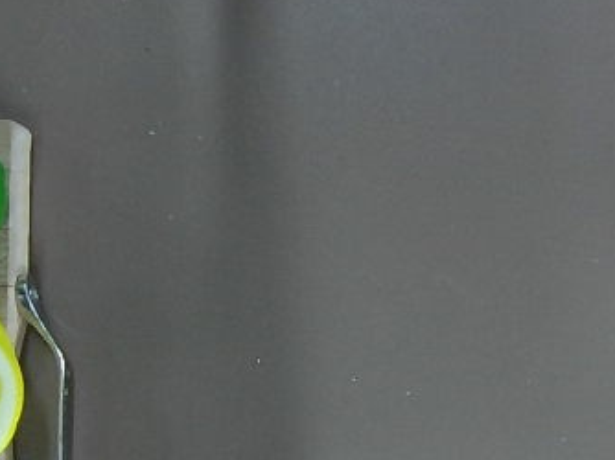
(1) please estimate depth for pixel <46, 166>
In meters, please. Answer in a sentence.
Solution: Pixel <46, 166> has a depth from the camera of 0.358 meters.
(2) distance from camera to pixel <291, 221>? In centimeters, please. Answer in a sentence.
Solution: The distance from the camera to pixel <291, 221> is 34.6 centimeters.
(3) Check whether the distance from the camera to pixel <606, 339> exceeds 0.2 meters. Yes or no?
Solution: Yes
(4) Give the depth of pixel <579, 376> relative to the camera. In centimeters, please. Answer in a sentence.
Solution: Relative to the camera, pixel <579, 376> sits at a depth of 32.8 centimeters.
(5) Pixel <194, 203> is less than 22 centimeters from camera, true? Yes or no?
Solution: No
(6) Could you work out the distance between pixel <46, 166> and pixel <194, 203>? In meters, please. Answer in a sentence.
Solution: Pixel <46, 166> and pixel <194, 203> sit about 0.061 meters from each other.
